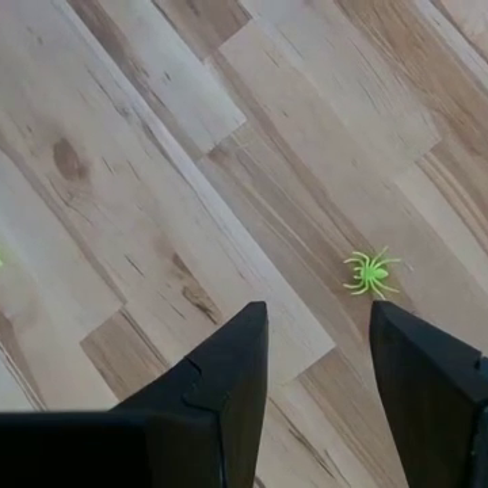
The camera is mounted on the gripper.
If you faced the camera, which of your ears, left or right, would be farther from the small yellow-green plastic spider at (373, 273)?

right

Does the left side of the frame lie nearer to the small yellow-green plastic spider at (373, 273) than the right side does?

no

